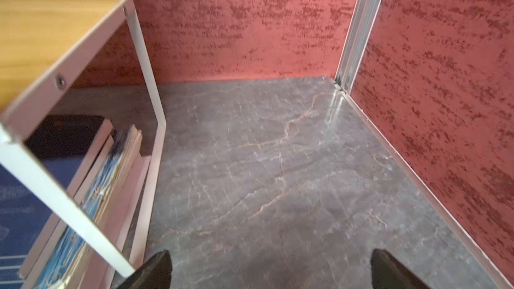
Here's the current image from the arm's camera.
Question: Give the distance from the end effector fingertips to the bookshelf located at (41, 36). (in mm)
Answer: 185

